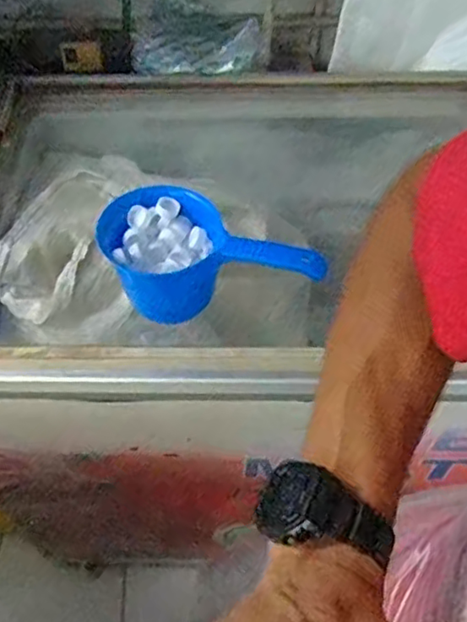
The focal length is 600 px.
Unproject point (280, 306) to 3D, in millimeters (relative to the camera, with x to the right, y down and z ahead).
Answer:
(85, -8, 1099)

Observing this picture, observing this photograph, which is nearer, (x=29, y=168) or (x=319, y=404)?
(x=319, y=404)

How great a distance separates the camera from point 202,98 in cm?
114.3

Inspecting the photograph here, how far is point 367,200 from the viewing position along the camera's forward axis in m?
1.302

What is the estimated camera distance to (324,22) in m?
1.273

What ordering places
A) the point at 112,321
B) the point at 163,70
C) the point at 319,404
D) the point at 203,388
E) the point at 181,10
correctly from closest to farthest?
the point at 319,404, the point at 203,388, the point at 112,321, the point at 163,70, the point at 181,10

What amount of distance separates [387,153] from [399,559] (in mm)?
952

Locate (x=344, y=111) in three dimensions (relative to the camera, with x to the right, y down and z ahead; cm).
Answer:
(21.0, -37.9, 115.0)

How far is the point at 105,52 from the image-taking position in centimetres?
125.1

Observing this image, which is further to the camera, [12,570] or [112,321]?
[12,570]

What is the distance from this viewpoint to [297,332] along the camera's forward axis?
1.111 metres

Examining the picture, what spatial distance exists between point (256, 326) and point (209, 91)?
0.451 m

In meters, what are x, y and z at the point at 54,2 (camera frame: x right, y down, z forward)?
(-0.365, -0.631, 1.211)

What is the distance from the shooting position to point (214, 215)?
2.424ft

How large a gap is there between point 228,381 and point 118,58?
0.845m

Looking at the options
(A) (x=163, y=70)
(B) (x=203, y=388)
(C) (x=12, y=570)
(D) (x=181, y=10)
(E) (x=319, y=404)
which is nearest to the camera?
(E) (x=319, y=404)

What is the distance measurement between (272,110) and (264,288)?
0.352m

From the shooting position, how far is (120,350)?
76.3 centimetres

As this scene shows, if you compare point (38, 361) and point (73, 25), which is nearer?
point (38, 361)

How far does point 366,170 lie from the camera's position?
1260 millimetres

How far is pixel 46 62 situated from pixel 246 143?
0.476m

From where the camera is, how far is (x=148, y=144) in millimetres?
1197

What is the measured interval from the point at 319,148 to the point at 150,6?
1.446ft
